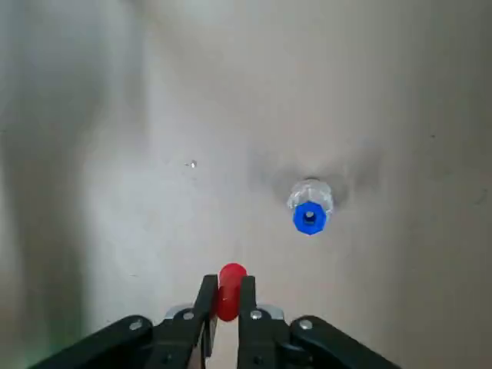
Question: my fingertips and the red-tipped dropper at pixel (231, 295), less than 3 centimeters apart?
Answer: Yes

